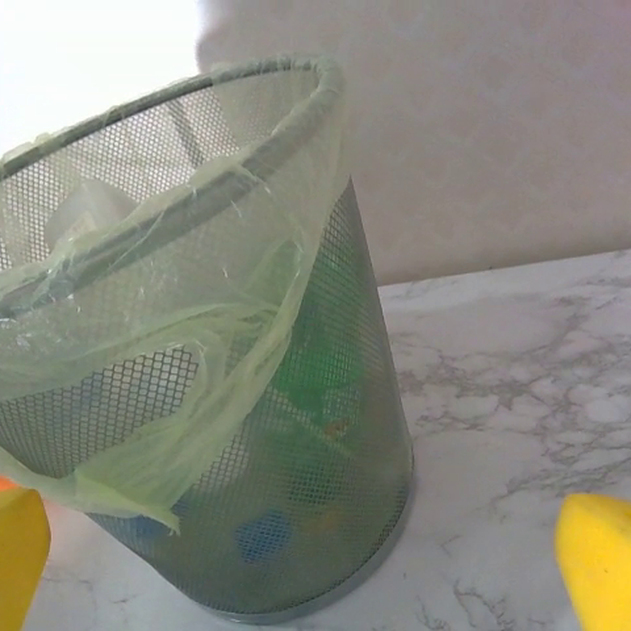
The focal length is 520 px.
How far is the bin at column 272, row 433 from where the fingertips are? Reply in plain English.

From the end effector fingertips to the bin at column 272, row 433 it is 0.149 m.

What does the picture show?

A grey mesh trash bin with a thin pale green plastic liner stands on a white marble-patterned surface, with yellow gripper tips at the lower edges.

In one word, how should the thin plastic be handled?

Gently

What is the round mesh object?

A trash bin

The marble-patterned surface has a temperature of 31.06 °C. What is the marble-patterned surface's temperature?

The marble-patterned surface is at 31.06 °C.

